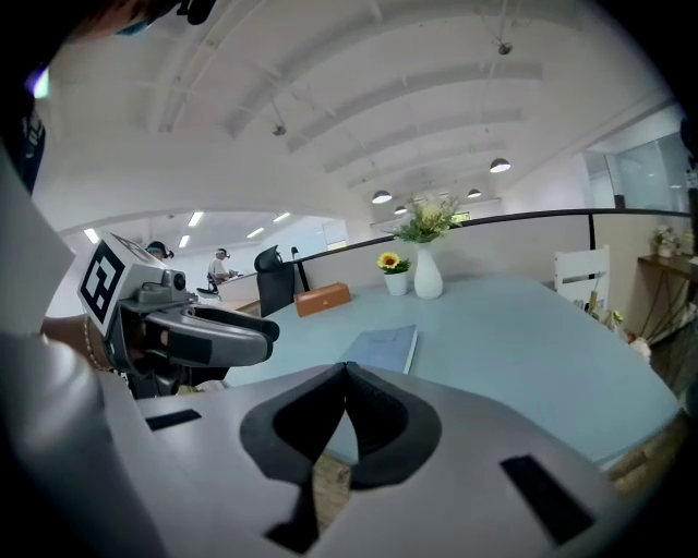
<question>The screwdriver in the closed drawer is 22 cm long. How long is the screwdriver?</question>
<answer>22 cm</answer>
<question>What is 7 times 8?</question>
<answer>Seven times eight is 56.</answer>
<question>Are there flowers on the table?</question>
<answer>Yes, there are.</answer>
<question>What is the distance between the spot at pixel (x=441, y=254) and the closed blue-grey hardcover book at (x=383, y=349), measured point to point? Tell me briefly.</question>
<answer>Estimated: 0.628m.</answer>
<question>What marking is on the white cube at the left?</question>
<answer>It has a black and white square marker pattern on its face.</answer>
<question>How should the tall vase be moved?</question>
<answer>Grip it gently around its body and keep it upright so it doesn't tip or spill.</answer>
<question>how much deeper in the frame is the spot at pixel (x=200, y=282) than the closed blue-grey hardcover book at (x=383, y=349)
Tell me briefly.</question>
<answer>That's about 3.292m.</answer>
